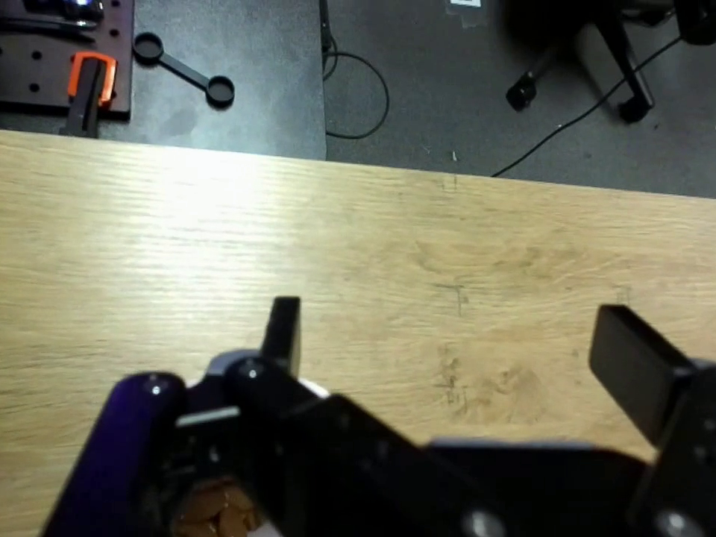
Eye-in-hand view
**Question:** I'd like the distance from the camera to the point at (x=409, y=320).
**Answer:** about 320mm

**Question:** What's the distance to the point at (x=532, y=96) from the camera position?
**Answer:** about 1394mm

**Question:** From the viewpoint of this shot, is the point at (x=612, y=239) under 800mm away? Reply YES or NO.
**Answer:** YES

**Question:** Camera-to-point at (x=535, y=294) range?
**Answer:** about 351mm

